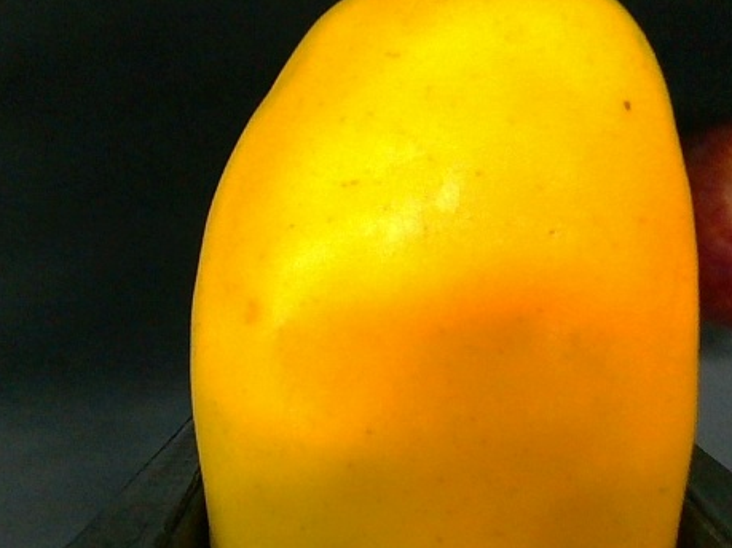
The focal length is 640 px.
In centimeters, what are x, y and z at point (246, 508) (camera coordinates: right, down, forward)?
(-1.2, 2.4, 6.5)

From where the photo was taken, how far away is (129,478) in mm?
74

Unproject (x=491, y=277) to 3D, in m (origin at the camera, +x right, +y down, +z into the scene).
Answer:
(0.012, 0.000, 0.060)

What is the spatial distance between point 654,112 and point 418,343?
0.036 metres

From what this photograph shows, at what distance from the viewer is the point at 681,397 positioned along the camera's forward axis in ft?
0.224

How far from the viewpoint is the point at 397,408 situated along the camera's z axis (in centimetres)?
6.0

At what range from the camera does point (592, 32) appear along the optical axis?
0.216ft

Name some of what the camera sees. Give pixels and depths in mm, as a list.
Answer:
- mango (448, 276): 59 mm

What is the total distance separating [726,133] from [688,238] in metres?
0.163

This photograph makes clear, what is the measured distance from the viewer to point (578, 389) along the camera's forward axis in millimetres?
62

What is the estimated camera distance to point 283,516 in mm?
63

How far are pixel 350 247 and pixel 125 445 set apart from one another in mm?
36

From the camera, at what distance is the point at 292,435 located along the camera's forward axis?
0.062 meters

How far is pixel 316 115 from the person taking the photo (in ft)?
0.214

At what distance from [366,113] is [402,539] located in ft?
0.137
